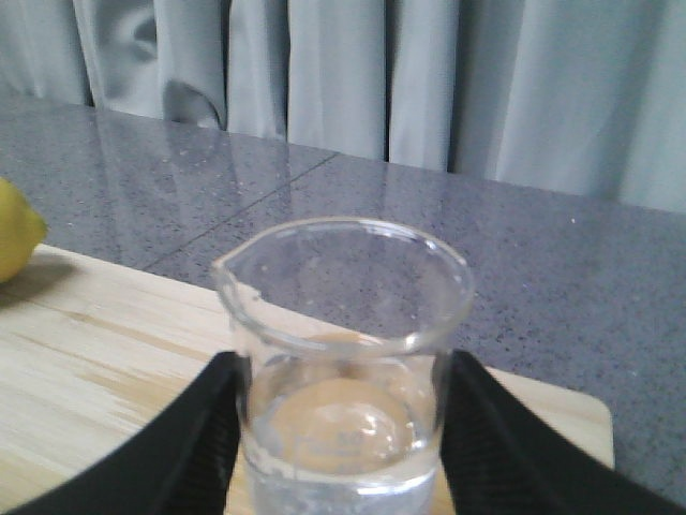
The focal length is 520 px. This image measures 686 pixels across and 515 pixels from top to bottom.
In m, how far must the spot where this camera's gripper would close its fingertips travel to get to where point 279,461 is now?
0.02

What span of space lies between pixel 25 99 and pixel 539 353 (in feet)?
2.46

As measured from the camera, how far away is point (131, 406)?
207mm

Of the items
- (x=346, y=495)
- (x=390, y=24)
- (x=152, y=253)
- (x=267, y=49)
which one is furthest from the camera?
(x=267, y=49)

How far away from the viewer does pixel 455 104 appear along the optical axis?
1.718 ft

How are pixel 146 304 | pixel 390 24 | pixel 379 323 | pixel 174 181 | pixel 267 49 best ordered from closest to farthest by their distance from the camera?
1. pixel 379 323
2. pixel 146 304
3. pixel 174 181
4. pixel 390 24
5. pixel 267 49

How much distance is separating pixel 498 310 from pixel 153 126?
497 millimetres

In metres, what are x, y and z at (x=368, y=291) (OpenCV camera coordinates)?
(0.005, 0.011, 0.128)

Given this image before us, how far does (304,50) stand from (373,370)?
0.50 metres

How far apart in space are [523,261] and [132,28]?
0.55m

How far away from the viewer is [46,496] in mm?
66

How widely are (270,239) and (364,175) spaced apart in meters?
0.41

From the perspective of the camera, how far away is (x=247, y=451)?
0.356ft

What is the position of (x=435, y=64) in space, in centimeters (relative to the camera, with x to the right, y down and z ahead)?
(8.3, -17.0, 49.3)

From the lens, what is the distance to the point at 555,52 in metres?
0.45

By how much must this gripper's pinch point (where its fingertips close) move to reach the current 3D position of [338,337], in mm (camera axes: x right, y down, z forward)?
(-3, -9, 15)

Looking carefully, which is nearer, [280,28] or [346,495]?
[346,495]

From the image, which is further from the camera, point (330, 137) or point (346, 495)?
point (330, 137)

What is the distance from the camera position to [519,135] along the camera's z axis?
488 mm

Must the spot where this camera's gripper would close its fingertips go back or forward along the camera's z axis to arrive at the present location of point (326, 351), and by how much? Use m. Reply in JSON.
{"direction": "back", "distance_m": 0.029}

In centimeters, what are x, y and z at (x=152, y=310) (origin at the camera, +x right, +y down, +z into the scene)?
(-9.7, 3.2, 26.3)

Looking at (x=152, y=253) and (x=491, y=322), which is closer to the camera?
(x=491, y=322)

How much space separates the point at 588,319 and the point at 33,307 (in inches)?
11.80

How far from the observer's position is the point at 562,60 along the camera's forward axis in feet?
1.48

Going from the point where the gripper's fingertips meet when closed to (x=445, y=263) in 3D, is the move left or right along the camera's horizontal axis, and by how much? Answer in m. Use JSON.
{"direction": "right", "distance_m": 0.019}

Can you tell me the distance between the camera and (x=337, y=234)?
4.74 inches

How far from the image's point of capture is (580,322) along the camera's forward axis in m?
0.30
